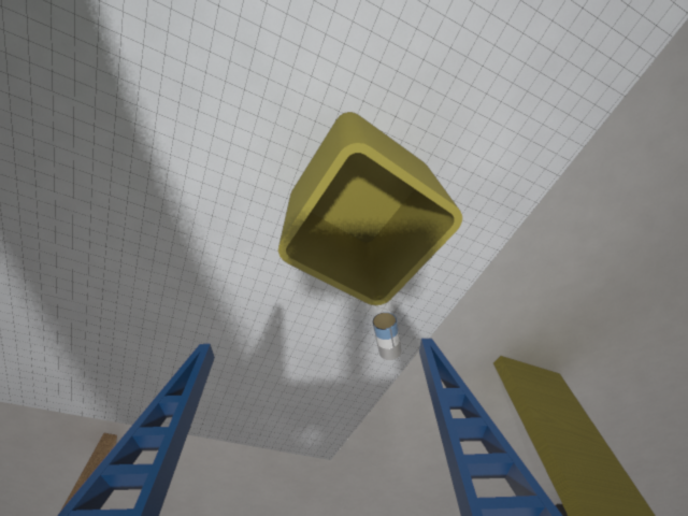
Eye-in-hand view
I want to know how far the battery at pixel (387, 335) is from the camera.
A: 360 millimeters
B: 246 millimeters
A
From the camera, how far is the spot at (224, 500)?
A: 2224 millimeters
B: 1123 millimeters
A
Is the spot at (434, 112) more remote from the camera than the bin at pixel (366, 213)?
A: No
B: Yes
A
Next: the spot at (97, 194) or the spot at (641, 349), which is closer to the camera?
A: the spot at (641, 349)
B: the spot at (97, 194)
B
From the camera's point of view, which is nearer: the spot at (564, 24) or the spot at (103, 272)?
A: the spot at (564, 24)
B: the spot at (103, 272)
A
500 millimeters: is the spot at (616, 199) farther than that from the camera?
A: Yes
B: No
A
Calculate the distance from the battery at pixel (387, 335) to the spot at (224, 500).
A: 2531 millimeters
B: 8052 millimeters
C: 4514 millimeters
A
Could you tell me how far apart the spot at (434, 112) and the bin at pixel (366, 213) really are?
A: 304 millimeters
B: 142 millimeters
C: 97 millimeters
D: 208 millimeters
C
